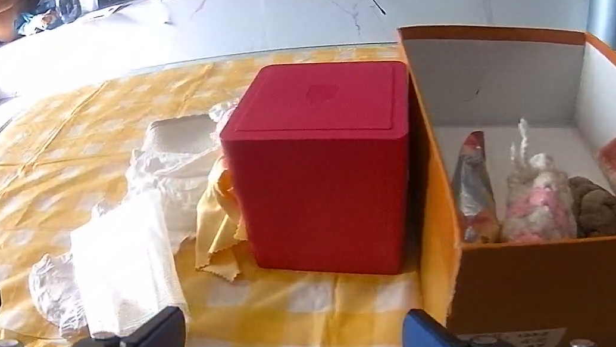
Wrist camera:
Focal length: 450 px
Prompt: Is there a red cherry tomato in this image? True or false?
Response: False.

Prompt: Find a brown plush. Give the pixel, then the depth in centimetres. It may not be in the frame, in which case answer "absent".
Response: (x=600, y=213), 26.0 cm

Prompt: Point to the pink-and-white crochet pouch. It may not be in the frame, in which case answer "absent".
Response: (x=540, y=207)

